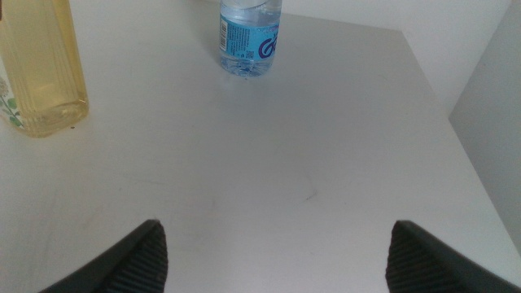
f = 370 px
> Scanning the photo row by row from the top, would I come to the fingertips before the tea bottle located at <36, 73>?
No.
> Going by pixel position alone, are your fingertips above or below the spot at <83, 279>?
The fingertips appear above the spot at <83, 279> in the photo.
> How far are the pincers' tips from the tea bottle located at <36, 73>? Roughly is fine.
About 0.26 metres straight-line.
